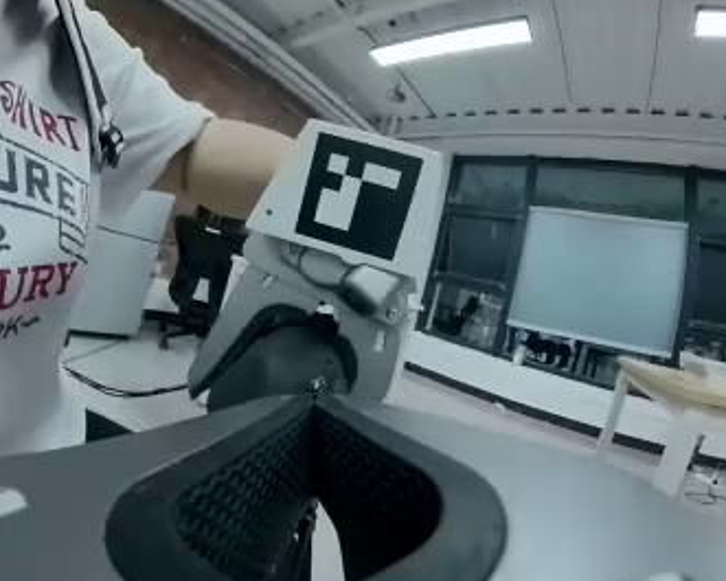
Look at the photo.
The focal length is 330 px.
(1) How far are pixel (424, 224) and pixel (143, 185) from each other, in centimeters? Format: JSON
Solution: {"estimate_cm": 27.0}
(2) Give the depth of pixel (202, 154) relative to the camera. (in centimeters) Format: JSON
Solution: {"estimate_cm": 26.2}
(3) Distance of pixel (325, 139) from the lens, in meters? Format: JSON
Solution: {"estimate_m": 0.136}
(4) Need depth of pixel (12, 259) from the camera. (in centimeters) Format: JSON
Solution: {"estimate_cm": 12.1}
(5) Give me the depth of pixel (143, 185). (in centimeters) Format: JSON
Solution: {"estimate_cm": 26.1}
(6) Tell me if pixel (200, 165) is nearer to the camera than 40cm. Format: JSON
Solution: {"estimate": true}
